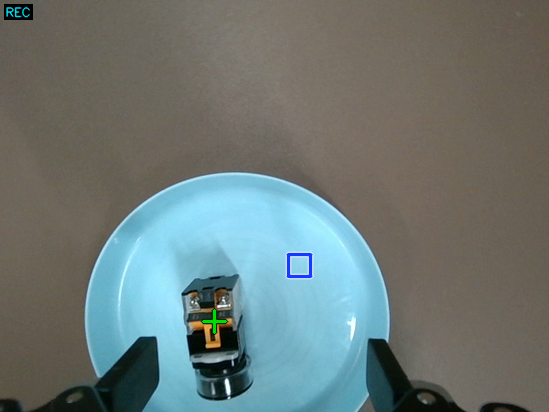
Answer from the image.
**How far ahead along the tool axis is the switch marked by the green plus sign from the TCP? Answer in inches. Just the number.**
1.4

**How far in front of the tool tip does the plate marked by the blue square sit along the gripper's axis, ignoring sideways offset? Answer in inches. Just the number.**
2.6

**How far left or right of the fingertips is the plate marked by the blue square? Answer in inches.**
right by 0.8

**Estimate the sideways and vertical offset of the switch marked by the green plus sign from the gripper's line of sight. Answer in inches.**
left by 1.1, up by 0.2

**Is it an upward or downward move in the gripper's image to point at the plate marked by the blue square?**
up

